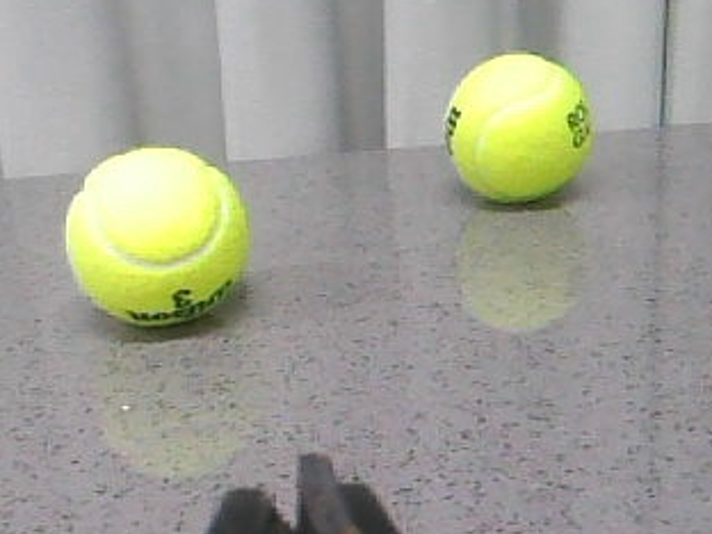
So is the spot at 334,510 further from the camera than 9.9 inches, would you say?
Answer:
no
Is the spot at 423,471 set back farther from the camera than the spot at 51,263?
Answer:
no
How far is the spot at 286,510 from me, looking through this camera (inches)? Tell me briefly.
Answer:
Depth: 11.7 inches.
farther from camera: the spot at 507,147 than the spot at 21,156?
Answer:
no
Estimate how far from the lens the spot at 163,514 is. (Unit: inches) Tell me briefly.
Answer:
Somewhere near 11.7 inches.
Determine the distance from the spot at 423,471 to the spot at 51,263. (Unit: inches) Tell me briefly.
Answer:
approx 10.4 inches
